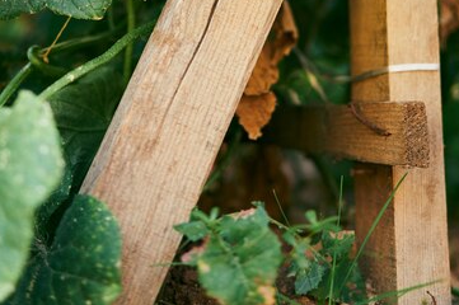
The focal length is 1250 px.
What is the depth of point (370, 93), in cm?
103.3
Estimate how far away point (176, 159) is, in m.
0.865
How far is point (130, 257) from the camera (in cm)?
84.3
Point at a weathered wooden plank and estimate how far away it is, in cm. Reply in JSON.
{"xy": [397, 33], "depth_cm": 101.6}
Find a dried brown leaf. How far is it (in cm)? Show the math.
Pixel: (267, 74)
Opposite edges: (248, 135), (289, 4)
Size in the image = sqrt((289 - 248)^2 + (135 - 4)^2) = 137 px
Real size: about 12.1 cm
Depth = focal length * real size / size in the image = 1250 * 12.1 / 137 = 110.4 cm
